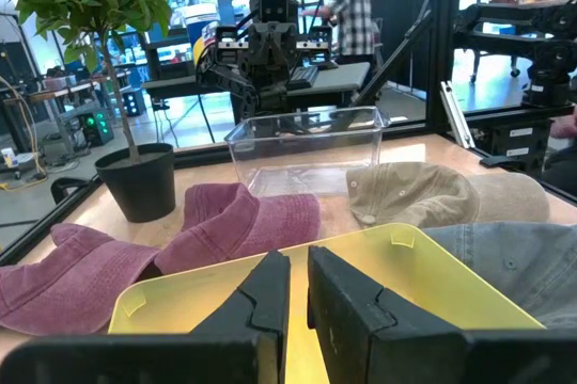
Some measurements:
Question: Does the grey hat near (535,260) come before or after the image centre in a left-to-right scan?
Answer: after

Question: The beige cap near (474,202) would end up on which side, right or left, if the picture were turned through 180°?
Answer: left

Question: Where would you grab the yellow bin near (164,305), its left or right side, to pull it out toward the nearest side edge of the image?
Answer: left

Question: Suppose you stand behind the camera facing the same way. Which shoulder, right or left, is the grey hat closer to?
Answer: right

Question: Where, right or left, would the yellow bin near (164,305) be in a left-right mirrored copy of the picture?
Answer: right

